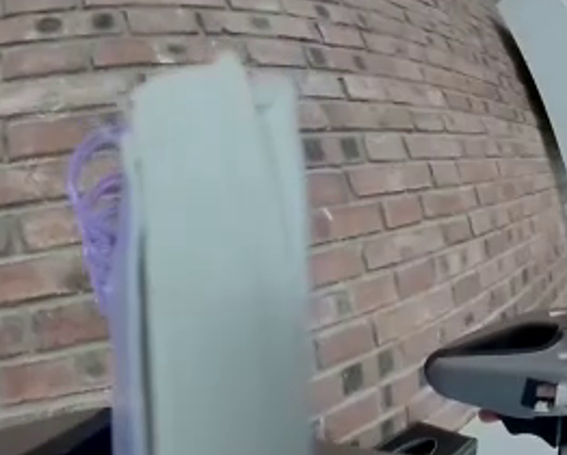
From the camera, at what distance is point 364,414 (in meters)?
0.505

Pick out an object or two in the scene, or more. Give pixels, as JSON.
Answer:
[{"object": "notebook", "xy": [206, 408]}]

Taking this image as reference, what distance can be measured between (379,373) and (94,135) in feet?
1.819

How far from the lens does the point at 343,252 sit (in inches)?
20.63

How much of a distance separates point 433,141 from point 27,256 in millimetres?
784

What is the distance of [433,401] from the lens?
0.608 m

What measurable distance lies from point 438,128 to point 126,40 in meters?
0.666

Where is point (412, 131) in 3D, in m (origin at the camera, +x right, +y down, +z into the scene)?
(0.269, -0.193, 0.699)

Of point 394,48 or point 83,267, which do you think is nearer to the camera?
point 83,267

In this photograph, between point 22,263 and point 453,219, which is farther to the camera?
point 453,219

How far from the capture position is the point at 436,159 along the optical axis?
2.381 ft

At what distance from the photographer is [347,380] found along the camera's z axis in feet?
1.619

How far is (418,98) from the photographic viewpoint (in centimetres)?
74.3

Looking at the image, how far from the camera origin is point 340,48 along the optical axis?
0.635 meters

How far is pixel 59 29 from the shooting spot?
1.125ft

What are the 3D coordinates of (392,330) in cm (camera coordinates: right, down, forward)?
(18.8, 16.6, 56.2)

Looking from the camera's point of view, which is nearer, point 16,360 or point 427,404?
point 16,360

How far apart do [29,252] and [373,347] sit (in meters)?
0.516
